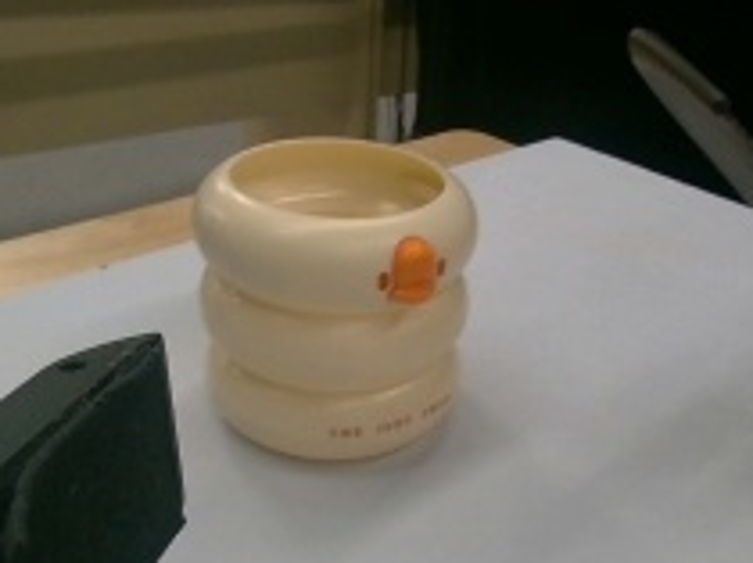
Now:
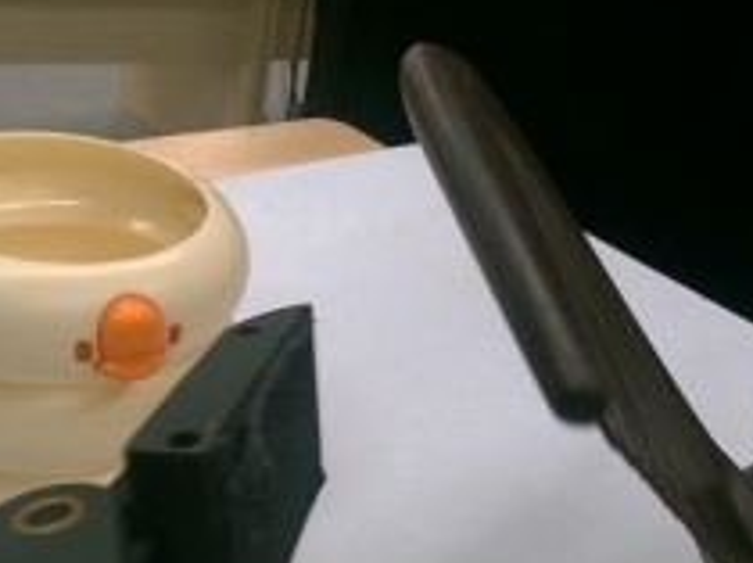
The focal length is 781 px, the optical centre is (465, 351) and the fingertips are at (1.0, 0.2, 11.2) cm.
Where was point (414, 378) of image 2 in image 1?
[592, 322]
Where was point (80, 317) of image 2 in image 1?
[380, 254]
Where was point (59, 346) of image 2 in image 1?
[367, 277]
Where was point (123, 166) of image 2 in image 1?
[369, 160]
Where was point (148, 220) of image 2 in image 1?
[391, 201]
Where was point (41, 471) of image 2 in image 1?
[346, 387]
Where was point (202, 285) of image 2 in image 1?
[454, 230]
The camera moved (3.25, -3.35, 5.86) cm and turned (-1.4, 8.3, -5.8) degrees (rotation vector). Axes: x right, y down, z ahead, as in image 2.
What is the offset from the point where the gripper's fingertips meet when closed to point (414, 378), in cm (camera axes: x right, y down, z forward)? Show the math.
In image 1: (592, 322)
Lens distortion: small
With the camera's turn undone = (592, 322) rotated by (1.4, -8.3, 5.8) degrees = (481, 311)
Disparity in x = 481 - 414 = 67 px
Pixels from centre = 481 - 465 = 16 px
Depth = (focal length * move right - pixels from centre * move ahead) / disparity = (781 * 3.25 - 16 * 5.86) / 67 = (2538.25 - 93.76) / 67 = 2444.49 / 67 = 36.5 cm
Right of the camera = (x - centre x) * depth / focal length = (414 - 465) * 36.5 / 781 = -2.4 cm
Down from the camera = (y - centre y) * depth / focal length = (378 - 351) * 36.5 / 781 = 1.3 cm
Offset = (right, down, depth) - fingertips = (-2.4, 1.3, 36.5) - (1.0, 0.2, 11.2) = (-3.4, 1.1, 25.3) cm
Between the fingers? no
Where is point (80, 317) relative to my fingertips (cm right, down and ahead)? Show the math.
In image 1: (380, 254)
Lens distortion: small
With the camera's turn undone = (380, 254) rotated by (1.4, -8.3, 5.8) degrees = (274, 218)
Disparity in x = 274 - 80 = 194 px
Pixels from centre = 274 - 465 = -191 px
Depth = (focal length * move right - pixels from centre * move ahead) / disparity = (781 * 3.25 - (-191) * 5.86) / 194 = (2538.25 - (-1119.26)) / 194 = 3657.51 / 194 = 18.9 cm
Right of the camera = (x - centre x) * depth / focal length = (80 - 465) * 18.9 / 781 = -9.3 cm
Down from the camera = (y - centre y) * depth / focal length = (317 - 351) * 18.9 / 781 = -0.8 cm
Offset = (right, down, depth) - fingertips = (-9.3, -0.8, 18.9) - (1.0, 0.2, 11.2) = (-10.3, -1.0, 7.7) cm
Between the fingers? no
